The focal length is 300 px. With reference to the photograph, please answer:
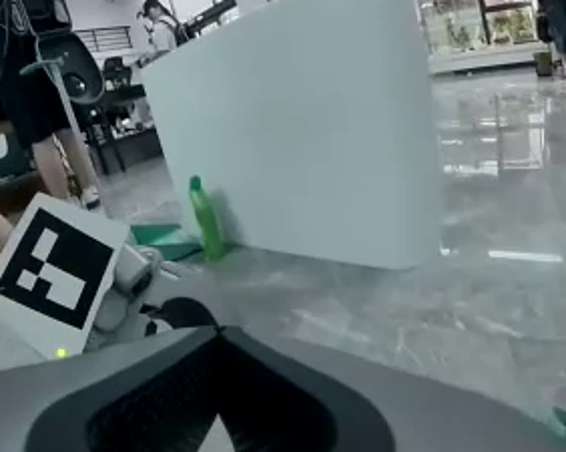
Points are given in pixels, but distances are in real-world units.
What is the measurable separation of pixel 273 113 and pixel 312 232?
27.9 centimetres

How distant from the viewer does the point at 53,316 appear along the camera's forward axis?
0.127m

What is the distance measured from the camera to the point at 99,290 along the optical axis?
152mm

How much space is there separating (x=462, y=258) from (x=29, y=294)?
707 mm

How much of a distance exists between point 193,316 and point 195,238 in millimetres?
740

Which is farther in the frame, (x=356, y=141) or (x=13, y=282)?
(x=356, y=141)

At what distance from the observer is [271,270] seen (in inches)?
28.71

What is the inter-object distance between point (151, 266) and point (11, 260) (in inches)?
3.33

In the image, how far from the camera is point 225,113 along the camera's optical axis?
67.1cm

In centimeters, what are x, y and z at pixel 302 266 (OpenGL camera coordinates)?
(4.5, -9.4, -72.1)

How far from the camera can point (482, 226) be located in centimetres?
70.0

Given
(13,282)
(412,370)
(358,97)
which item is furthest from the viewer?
(358,97)

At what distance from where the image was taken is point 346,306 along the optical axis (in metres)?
0.575

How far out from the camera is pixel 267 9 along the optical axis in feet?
1.650

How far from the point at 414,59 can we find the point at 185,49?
0.522 meters

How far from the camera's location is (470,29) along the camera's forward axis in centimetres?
432.3

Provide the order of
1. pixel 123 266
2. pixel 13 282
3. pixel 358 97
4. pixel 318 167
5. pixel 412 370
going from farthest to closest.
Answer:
pixel 318 167, pixel 358 97, pixel 412 370, pixel 123 266, pixel 13 282

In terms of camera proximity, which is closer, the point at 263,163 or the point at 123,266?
the point at 123,266

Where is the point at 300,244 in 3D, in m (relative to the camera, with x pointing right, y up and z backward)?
(0.041, -0.044, -0.742)

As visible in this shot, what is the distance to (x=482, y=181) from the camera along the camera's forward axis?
910 mm

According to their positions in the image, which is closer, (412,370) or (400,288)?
(412,370)

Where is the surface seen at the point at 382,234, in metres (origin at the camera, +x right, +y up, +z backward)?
(0.200, -0.018, -0.616)

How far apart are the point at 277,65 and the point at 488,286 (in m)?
0.576
